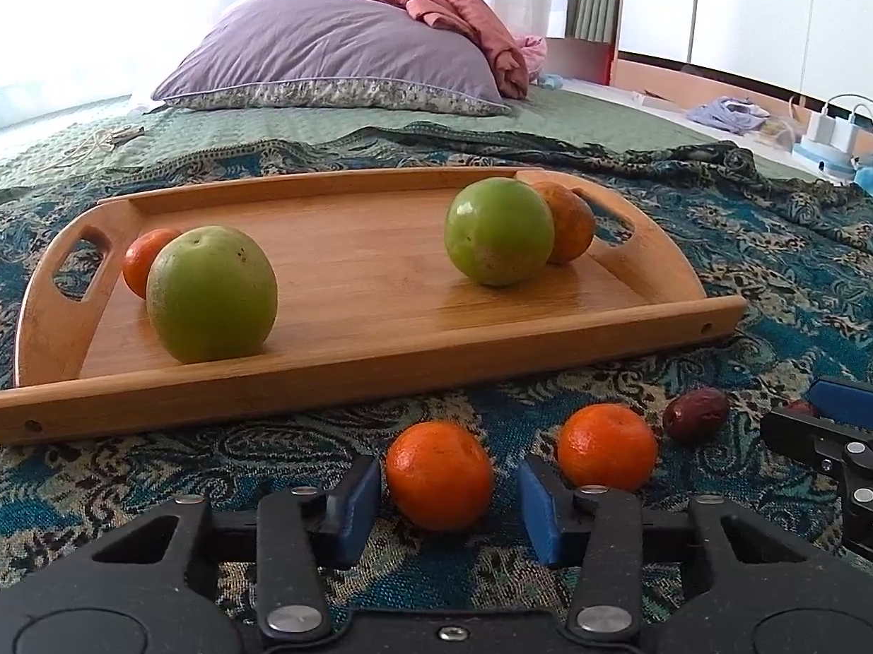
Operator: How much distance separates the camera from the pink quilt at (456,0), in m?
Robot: The depth is 0.984 metres.
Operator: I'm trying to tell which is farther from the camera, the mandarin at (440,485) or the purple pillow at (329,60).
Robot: Looks like the purple pillow.
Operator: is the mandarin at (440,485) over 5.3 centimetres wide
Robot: nope
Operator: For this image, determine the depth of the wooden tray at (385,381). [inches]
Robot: That's 8.1 inches.
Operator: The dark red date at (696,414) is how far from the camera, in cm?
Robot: It's roughly 19.3 centimetres from the lens.
